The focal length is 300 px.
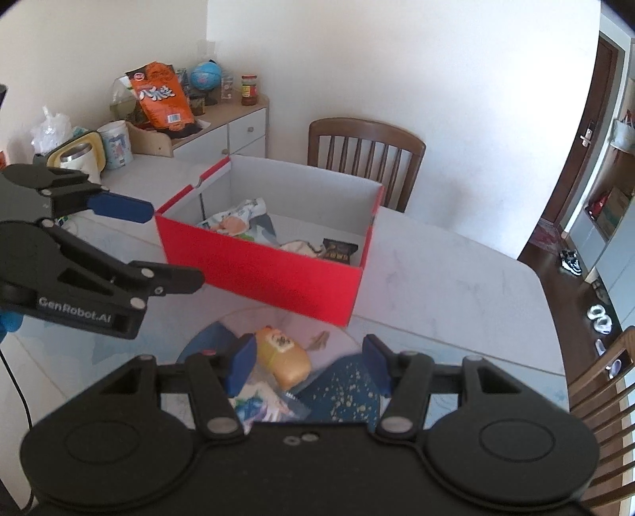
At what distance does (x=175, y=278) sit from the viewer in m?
0.153

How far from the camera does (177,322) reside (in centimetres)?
35.9

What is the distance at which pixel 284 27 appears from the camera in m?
0.869

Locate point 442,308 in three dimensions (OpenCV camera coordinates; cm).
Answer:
(20.0, 5.5, 41.5)

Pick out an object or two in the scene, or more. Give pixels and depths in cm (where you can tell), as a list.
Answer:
- clear round plate (345,381)
- yellow wrapped bun (284,357): 29.1 cm
- orange snack bag (162,97): 64.6 cm
- side cabinet (222,127): 90.1 cm
- red cardboard box (254,270): 34.9 cm

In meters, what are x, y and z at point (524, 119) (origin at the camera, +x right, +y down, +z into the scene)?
(0.798, -0.570, 0.777)

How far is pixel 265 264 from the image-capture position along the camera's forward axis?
334 millimetres

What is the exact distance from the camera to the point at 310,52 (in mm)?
921

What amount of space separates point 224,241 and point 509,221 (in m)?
1.230

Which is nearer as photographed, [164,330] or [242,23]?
[164,330]

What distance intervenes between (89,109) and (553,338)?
4.362 feet

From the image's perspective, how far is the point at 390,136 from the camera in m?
1.003

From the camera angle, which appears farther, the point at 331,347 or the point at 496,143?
the point at 496,143

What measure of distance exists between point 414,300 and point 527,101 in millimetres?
972

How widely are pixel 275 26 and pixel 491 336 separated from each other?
1.258 m

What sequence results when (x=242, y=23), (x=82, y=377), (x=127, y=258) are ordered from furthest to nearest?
(x=242, y=23) > (x=127, y=258) > (x=82, y=377)

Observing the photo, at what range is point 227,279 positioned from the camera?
0.383 m

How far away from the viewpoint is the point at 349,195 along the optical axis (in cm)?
47.0
